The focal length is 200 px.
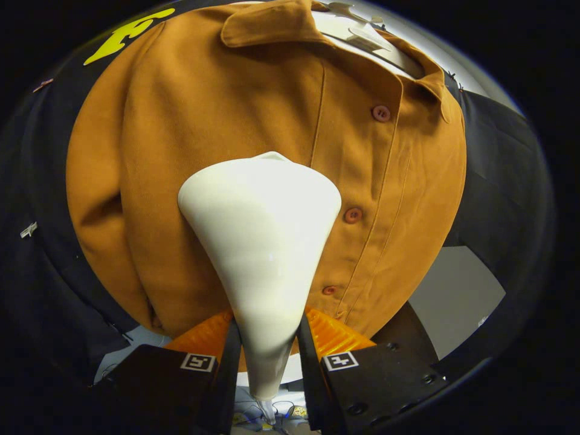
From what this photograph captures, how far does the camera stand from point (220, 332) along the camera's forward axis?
0.09 m

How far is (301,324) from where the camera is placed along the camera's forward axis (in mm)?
105

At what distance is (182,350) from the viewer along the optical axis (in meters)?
0.06

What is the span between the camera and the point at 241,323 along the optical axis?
0.10 meters

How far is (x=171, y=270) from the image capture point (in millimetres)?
121

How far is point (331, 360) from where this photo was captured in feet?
0.20

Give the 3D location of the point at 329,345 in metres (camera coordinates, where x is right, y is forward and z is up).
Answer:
(0.022, 0.079, -0.074)

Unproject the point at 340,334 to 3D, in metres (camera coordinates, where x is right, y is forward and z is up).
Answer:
(0.030, 0.089, -0.073)

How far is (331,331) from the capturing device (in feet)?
0.30

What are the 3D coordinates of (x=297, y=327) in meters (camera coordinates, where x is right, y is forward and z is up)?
(0.006, 0.106, -0.078)

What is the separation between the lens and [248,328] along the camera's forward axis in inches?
3.79

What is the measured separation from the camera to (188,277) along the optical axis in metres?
0.13
